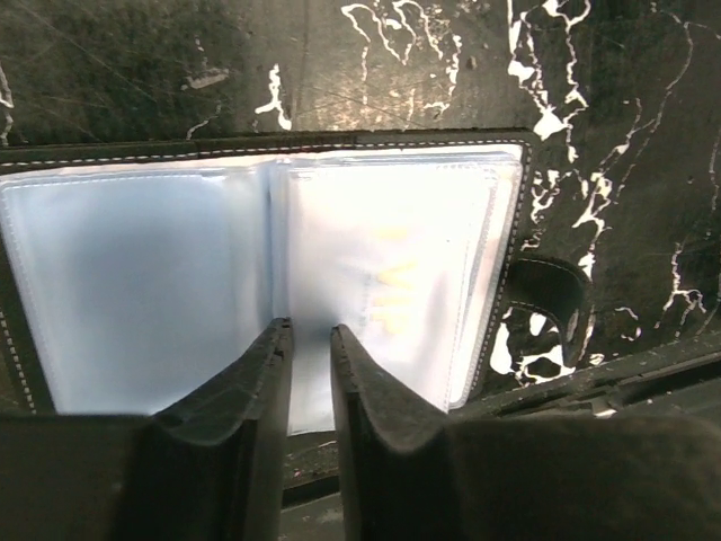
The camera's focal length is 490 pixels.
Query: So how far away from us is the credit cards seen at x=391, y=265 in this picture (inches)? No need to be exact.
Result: 6 in.
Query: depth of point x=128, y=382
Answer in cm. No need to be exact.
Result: 15 cm.
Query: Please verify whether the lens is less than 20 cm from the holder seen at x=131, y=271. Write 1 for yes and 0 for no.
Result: 1
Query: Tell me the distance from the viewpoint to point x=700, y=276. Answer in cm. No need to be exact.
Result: 20 cm.
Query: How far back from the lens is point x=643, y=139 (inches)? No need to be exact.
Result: 6 in.
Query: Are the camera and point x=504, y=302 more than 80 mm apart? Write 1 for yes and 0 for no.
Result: 1
